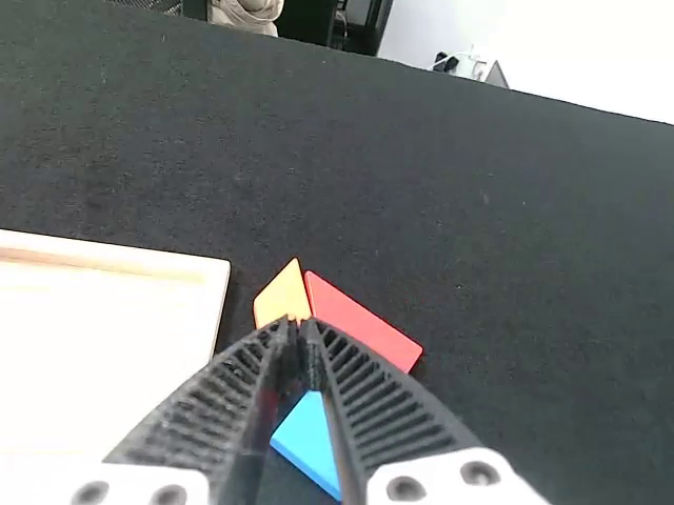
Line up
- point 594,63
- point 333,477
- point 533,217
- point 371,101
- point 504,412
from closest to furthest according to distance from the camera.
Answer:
point 333,477 → point 504,412 → point 533,217 → point 371,101 → point 594,63

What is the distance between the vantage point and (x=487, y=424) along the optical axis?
0.207 metres

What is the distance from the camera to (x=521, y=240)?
0.283m

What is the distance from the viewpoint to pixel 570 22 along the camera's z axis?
1.036 metres

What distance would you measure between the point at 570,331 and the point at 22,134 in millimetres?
311

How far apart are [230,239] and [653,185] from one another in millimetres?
300

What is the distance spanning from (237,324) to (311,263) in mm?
50

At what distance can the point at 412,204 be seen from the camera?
0.284 m

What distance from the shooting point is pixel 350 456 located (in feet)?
0.279

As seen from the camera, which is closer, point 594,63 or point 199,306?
point 199,306

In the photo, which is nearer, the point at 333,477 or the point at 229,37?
the point at 333,477

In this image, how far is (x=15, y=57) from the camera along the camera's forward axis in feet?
1.012

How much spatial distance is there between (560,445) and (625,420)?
39 millimetres

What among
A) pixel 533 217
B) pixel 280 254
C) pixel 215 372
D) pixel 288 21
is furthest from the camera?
pixel 288 21

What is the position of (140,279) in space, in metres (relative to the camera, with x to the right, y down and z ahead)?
(-0.087, 0.016, 0.220)

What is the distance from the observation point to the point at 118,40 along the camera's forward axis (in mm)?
340

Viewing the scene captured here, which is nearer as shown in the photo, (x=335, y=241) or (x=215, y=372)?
(x=215, y=372)

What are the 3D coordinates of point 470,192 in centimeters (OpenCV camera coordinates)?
(8.8, -3.4, 30.3)

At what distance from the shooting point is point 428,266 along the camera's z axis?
256 mm

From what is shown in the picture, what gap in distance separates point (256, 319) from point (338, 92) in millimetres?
198

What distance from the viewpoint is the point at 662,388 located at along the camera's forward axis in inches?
9.27

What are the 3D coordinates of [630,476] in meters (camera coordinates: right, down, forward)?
(0.129, 0.099, 0.205)

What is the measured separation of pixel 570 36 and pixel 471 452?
118.2cm
